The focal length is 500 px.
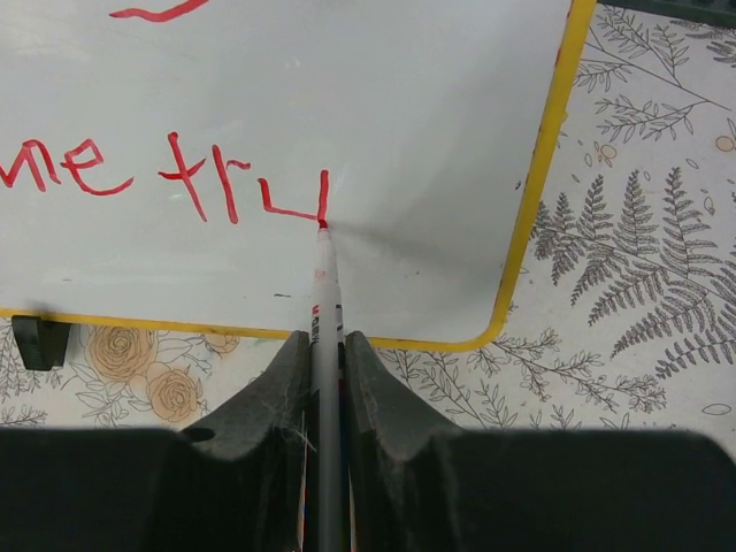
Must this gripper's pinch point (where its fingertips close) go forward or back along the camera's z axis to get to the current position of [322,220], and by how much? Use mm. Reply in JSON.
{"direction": "forward", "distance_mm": 36}

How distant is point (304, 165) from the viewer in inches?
6.69

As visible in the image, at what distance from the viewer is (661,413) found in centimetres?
24.3

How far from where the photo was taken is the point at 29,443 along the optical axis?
0.031 m

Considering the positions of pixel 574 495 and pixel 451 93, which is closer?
pixel 574 495

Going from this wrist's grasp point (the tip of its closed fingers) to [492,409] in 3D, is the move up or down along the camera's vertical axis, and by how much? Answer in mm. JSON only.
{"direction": "down", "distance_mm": 45}

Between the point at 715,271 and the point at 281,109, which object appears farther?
the point at 715,271

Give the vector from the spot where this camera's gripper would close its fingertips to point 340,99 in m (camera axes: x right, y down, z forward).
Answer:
(0.004, -0.074, 0.005)

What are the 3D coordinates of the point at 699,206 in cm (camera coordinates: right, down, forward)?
(16.4, -3.5, 25.9)

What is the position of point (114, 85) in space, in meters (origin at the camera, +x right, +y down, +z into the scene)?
(-0.083, -0.062, 0.156)

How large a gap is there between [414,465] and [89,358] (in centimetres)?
26.9

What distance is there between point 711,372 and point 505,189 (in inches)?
6.21

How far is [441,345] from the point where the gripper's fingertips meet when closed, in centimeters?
8.9

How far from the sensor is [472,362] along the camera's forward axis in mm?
251

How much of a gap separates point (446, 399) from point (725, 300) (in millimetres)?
142

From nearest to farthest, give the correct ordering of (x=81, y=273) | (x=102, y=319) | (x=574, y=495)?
(x=574, y=495)
(x=81, y=273)
(x=102, y=319)

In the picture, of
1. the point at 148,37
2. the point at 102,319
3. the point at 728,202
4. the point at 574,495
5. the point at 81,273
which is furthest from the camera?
the point at 728,202

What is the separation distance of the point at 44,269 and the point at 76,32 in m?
0.117

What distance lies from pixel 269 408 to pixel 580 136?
24.1cm

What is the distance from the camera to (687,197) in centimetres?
26.0

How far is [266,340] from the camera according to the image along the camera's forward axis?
0.842 ft

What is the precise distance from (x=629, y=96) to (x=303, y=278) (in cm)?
20.0

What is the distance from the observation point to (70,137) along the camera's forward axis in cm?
17.1

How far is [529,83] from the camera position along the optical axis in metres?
0.146

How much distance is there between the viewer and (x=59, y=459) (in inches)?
1.22

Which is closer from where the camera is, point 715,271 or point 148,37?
point 148,37

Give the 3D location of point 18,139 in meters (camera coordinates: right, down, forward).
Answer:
(-0.129, -0.050, 0.173)
